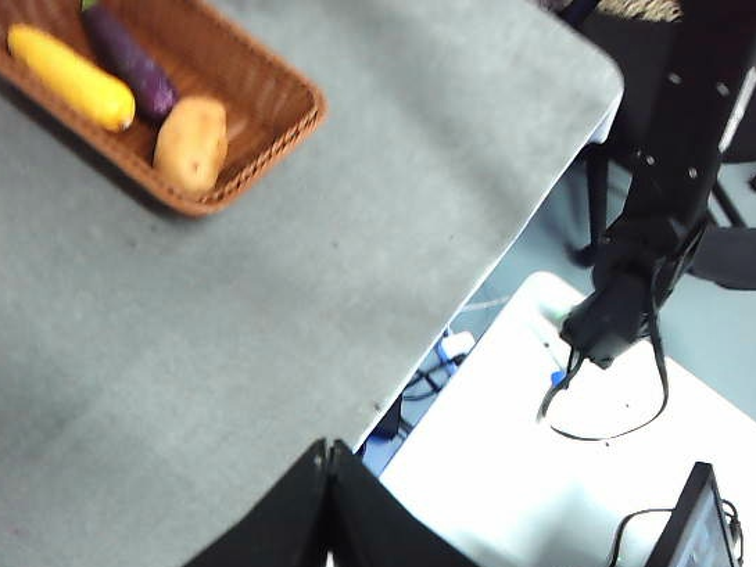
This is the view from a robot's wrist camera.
Since the eggplant won't move, the basket at [276, 107] must go to the left in the image to meet it.
To reach the horizontal middle of the picture, the potato must slide right.
